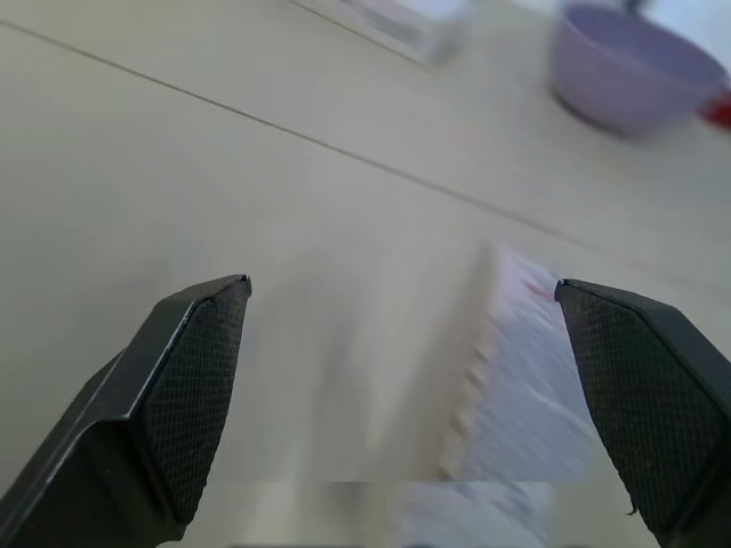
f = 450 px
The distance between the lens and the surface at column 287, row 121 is 260 mm.
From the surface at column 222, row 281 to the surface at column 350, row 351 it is 80 mm.
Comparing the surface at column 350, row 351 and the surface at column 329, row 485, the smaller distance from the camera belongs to the surface at column 329, row 485.
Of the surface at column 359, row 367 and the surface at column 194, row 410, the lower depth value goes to the surface at column 194, row 410.
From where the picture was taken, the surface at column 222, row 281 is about 96 mm away.
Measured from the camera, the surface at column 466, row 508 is 138 mm away.
